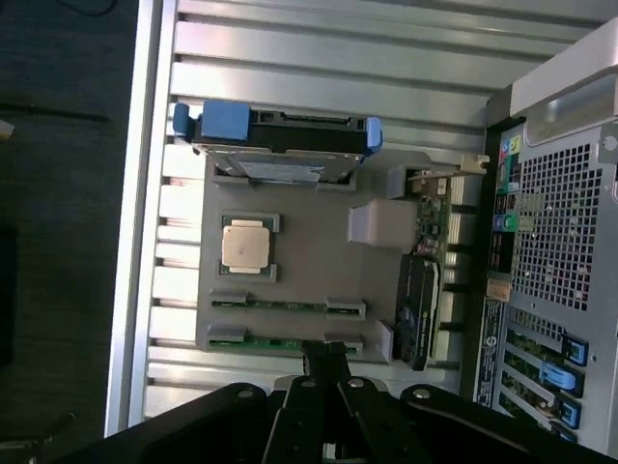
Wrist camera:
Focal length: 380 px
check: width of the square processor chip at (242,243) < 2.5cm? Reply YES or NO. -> NO
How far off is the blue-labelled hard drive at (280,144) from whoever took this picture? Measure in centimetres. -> 21.8cm
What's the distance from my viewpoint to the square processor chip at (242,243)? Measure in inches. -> 13.8in
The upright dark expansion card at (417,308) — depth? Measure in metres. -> 0.304m
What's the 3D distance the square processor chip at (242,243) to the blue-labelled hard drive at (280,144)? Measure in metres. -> 0.152m
